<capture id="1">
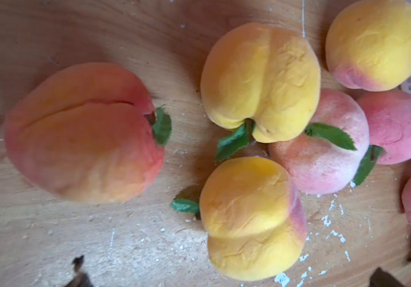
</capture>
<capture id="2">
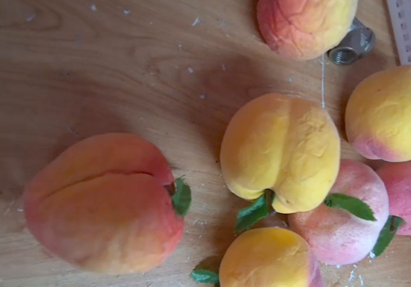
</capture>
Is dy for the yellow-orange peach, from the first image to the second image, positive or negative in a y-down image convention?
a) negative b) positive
b)
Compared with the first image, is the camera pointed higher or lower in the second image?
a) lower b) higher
b)
